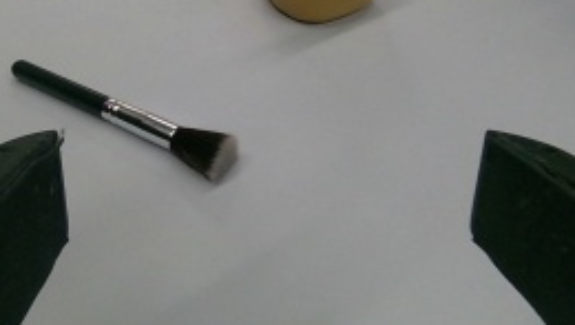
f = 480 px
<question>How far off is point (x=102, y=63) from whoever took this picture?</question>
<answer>28.6 centimeters</answer>
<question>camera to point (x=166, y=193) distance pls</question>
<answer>22.5 centimeters</answer>
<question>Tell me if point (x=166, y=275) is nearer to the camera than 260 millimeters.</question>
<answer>yes</answer>
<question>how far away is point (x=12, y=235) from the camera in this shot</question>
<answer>6.8 centimeters</answer>
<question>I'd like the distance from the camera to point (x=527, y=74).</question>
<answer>31.7 centimeters</answer>
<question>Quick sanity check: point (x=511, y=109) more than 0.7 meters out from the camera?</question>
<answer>no</answer>
